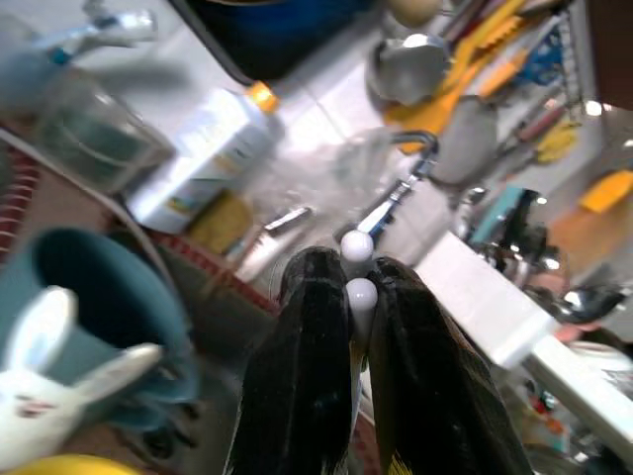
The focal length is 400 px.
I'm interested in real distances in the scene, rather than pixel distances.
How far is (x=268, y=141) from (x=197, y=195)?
0.12 meters

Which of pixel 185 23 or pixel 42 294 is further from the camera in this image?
pixel 185 23

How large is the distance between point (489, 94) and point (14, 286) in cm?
72.6

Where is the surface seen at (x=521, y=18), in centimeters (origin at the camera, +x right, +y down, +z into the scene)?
(31.5, -34.1, 61.4)

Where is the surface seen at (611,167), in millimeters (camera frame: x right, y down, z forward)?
(672, -159, 907)

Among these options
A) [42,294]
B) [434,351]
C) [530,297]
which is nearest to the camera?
[434,351]

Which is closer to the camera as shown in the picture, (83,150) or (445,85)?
(83,150)

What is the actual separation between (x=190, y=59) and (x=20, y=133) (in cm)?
21.1

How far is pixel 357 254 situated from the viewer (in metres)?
0.09

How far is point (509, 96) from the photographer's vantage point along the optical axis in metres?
0.72

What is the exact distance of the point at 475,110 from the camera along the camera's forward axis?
2.290 feet

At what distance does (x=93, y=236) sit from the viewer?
0.685 feet

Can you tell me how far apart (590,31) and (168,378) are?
2.873 ft

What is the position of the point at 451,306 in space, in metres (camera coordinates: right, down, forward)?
(0.209, 0.111, 0.629)

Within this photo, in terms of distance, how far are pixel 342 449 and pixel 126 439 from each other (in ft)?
0.84

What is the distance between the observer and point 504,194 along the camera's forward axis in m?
0.60

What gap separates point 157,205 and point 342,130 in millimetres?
313

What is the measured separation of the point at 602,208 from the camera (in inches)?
28.95

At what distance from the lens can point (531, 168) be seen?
863 mm

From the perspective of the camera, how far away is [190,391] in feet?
0.73

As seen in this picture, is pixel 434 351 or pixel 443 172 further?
pixel 443 172

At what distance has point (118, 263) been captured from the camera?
221mm

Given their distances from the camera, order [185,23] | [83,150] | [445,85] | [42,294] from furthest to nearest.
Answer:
[445,85], [185,23], [83,150], [42,294]
